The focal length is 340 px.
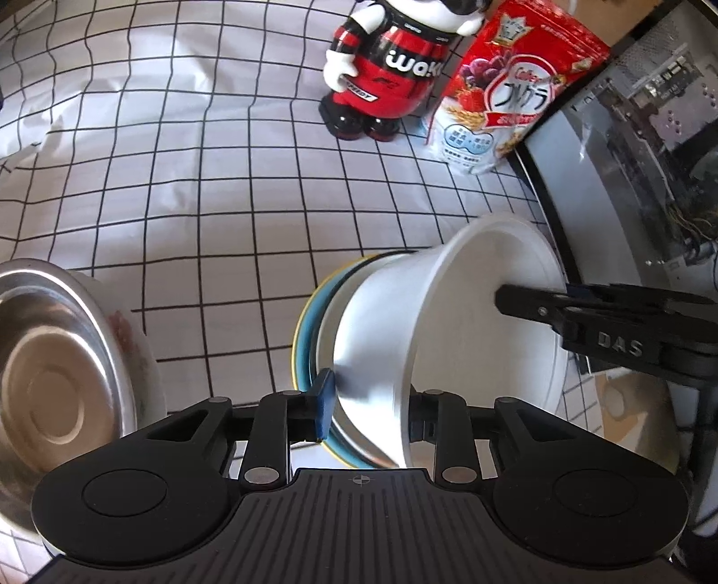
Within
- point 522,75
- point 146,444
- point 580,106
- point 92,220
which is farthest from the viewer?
point 580,106

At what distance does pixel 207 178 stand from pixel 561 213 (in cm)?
38.5

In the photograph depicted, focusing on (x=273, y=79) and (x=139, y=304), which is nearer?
(x=139, y=304)

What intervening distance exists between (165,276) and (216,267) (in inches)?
1.53

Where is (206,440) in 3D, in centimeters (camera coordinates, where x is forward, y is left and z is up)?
(6.8, 3.6, -3.4)

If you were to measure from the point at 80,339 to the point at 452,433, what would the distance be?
0.212 metres

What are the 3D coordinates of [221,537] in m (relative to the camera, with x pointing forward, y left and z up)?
(0.041, 0.022, -0.039)

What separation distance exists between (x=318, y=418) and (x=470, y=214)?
0.302 meters

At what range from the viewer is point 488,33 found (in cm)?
18.3

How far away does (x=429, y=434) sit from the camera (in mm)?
101

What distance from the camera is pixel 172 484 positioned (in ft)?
0.166

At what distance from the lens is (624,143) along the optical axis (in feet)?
0.930

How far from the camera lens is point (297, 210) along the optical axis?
264 millimetres

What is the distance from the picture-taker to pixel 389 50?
206mm

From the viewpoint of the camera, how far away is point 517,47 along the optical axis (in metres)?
0.209

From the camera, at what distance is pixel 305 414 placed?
0.317 ft

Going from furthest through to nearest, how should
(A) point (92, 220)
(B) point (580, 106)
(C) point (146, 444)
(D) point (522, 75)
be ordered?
1. (B) point (580, 106)
2. (D) point (522, 75)
3. (A) point (92, 220)
4. (C) point (146, 444)

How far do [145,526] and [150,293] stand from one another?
201mm

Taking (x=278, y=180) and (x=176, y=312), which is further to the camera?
(x=278, y=180)

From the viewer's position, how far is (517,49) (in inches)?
8.27

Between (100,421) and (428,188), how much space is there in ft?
1.130

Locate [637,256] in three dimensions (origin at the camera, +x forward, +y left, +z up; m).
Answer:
(0.291, -0.322, 0.046)

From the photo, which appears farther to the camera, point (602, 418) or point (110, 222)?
point (602, 418)
